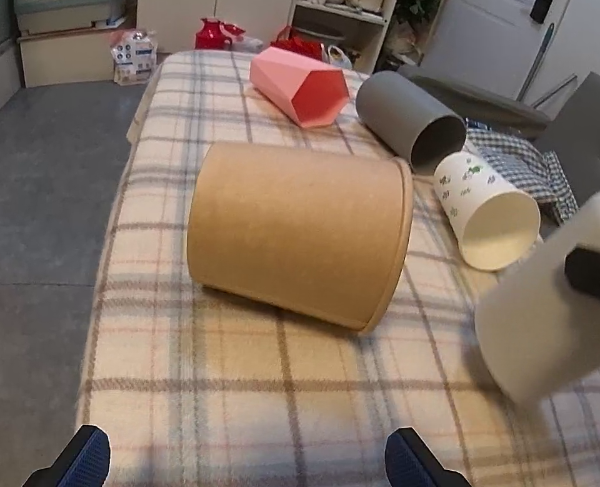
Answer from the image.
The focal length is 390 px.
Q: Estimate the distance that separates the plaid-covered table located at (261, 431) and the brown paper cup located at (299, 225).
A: Roughly 0.089 m.
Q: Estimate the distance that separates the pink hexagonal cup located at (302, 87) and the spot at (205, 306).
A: Roughly 0.230 m.
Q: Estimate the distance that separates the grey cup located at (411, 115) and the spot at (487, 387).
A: Roughly 0.234 m.
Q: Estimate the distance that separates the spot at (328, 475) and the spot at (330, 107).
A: Roughly 0.324 m.
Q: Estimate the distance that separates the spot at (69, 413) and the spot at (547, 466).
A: Roughly 0.708 m.
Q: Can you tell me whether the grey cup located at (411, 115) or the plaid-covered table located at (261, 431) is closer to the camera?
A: The plaid-covered table.
